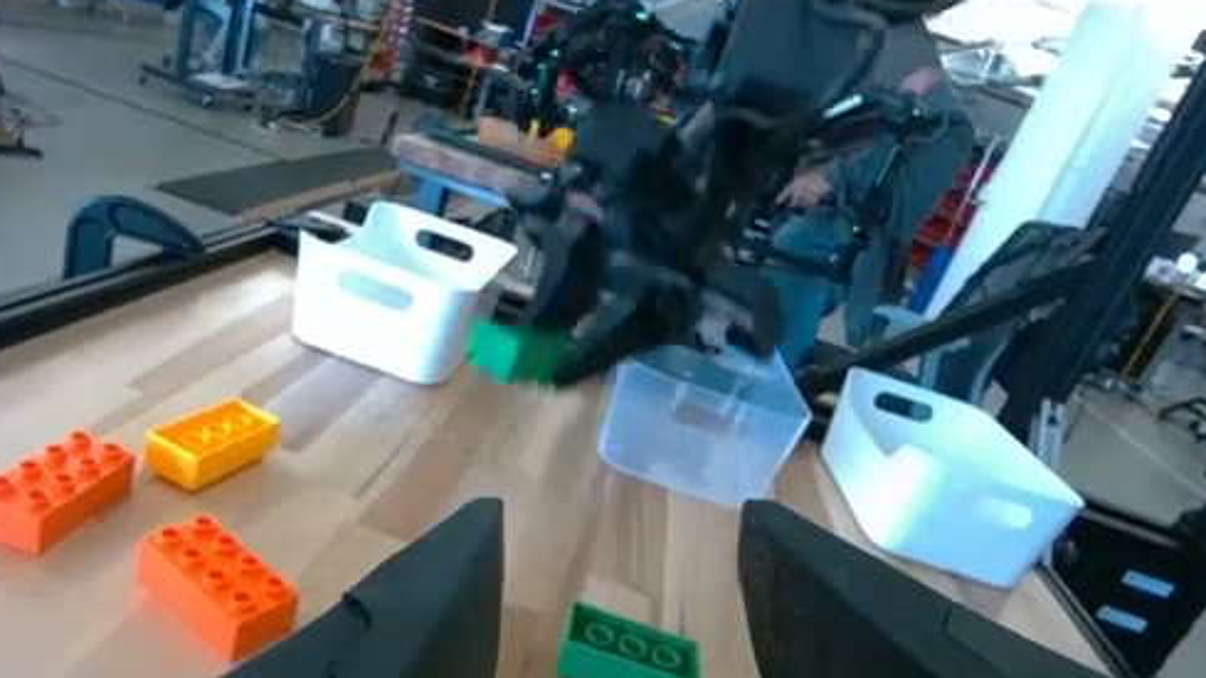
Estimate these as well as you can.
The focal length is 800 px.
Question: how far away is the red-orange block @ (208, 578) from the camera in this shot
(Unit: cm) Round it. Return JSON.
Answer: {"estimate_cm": 32}

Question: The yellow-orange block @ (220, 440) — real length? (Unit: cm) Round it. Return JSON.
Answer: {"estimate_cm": 7}

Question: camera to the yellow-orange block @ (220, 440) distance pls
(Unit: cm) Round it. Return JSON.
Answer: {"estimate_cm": 41}

